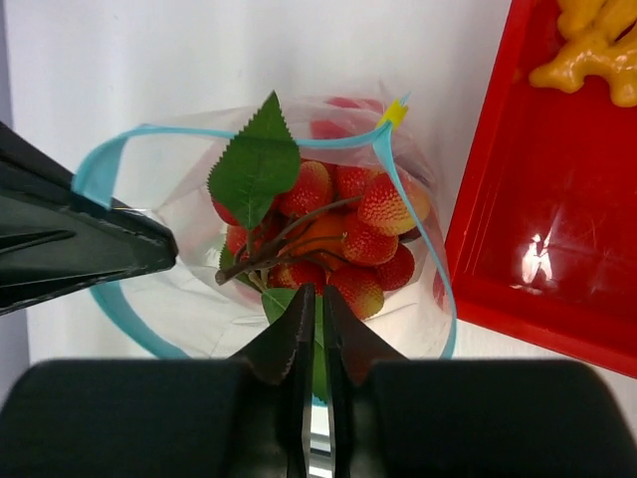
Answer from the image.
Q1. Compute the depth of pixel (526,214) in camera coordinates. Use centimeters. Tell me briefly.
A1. The distance between the lens and pixel (526,214) is 31.6 cm.

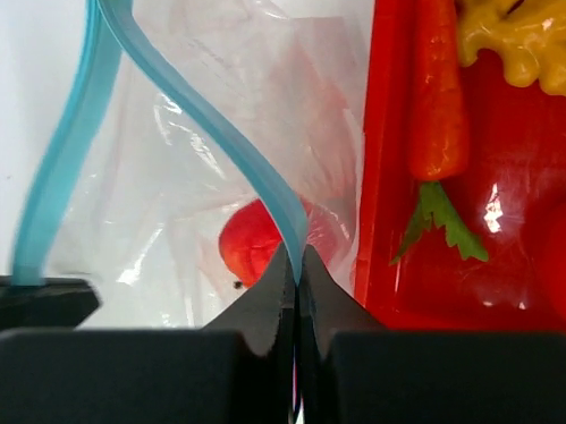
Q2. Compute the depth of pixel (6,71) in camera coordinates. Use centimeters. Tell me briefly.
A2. The distance between the lens and pixel (6,71) is 47.3 cm.

